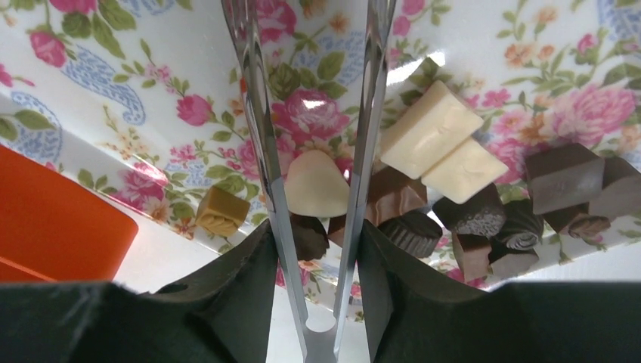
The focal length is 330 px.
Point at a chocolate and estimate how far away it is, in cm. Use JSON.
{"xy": [564, 169], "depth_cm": 13.7}
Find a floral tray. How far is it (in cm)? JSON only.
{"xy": [121, 110], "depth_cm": 13.8}
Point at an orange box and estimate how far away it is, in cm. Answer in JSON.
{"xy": [67, 234], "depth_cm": 16.3}
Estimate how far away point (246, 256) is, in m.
0.096
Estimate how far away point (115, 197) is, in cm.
15.8
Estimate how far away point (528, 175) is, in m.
0.147
